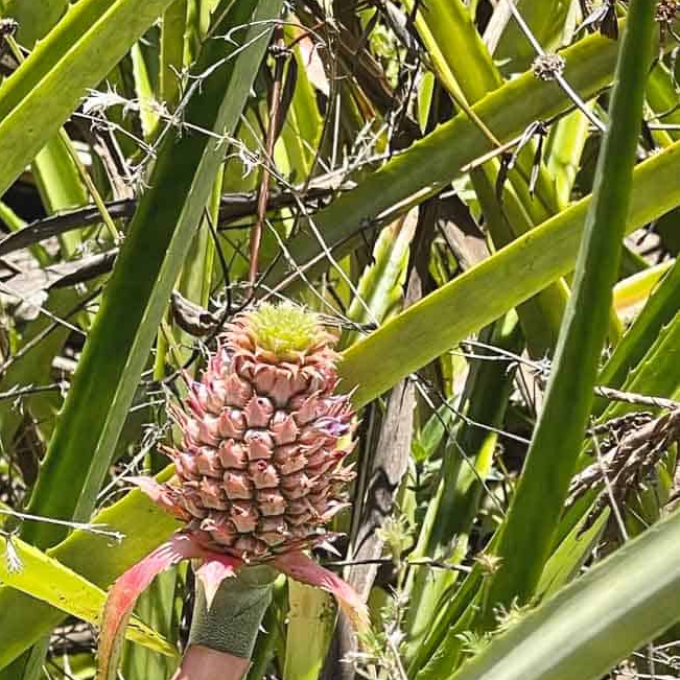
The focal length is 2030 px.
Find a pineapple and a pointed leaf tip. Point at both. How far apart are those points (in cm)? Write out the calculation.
Pineapple: at (261, 440), depth ≈ 81.0 cm
Pointed leaf tip: at (329, 585), depth ≈ 80.6 cm
Difference across the image ≈ 6.3 cm
Depth difference = 81.0 − 80.6 = 0.4 cm
Distance = √(difference across the image² + depth difference²) = √(6.3² + 0.4²) = 6.3 cm
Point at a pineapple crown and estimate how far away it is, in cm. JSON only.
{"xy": [285, 329], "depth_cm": 81.5}
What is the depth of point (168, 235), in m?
0.940
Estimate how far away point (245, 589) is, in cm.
82.2
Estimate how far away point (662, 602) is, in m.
0.674
